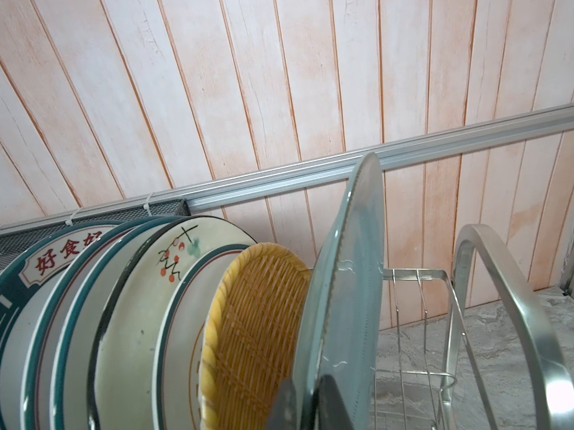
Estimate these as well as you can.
- So if I just push forward from here, do I pass within 4 cm of the yellow woven plate near 258,306? Write 1 for yes and 0 for no.
- 0
- What is the projected distance from the fingertips to the yellow woven plate near 258,306 along the approach direction (cm)? Round it.
- 10 cm
